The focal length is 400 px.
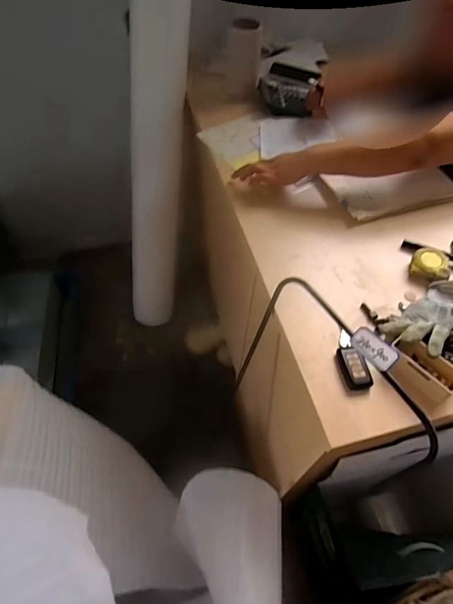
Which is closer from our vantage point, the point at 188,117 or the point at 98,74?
the point at 188,117

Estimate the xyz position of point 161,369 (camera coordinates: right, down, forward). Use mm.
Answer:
(-239, 247, 1462)

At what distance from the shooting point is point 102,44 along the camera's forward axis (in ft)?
4.79

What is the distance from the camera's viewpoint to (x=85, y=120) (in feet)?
5.16

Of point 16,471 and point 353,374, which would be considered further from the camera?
point 16,471

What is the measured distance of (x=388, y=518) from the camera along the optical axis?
1.09 metres

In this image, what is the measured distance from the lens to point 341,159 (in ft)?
2.75

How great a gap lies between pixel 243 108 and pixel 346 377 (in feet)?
2.50

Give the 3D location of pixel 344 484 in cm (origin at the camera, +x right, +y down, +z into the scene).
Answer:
(25.2, 38.9, 85.3)

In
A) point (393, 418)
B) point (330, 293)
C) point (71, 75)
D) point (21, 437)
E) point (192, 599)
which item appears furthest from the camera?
point (71, 75)

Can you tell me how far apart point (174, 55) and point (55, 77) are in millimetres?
637

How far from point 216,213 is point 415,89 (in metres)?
0.63

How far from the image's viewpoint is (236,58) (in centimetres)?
98.7

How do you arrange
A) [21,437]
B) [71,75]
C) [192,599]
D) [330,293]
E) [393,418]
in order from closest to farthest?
[393,418], [330,293], [21,437], [192,599], [71,75]

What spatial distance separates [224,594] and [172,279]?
103.7cm

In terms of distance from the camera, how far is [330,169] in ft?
2.81

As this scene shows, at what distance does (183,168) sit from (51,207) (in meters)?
0.74

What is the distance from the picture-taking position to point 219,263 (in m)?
1.36

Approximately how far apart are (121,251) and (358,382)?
1.18 metres

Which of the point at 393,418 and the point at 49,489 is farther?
the point at 49,489

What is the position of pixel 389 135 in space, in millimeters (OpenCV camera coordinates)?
(434, -442, 1063)

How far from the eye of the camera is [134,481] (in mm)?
1030

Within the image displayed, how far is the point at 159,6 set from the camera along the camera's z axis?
958mm
